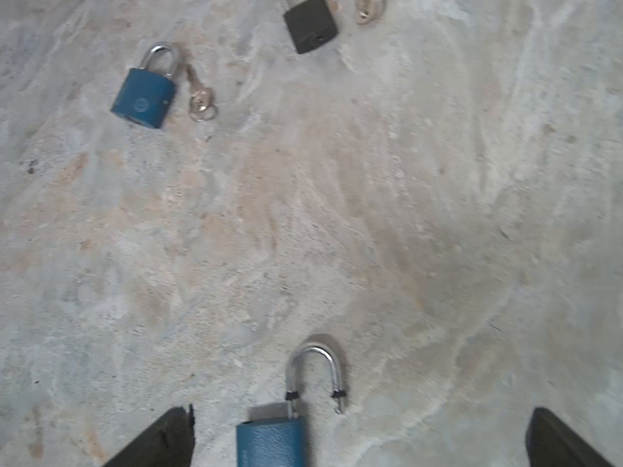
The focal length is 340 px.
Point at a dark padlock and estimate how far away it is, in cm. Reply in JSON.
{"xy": [312, 26], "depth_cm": 23.5}
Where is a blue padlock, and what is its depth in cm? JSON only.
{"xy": [141, 103], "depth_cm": 24.4}
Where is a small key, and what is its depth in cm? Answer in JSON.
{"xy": [202, 112], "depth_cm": 25.0}
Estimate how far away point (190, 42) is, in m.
0.266
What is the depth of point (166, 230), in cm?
23.5
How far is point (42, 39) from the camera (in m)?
0.298
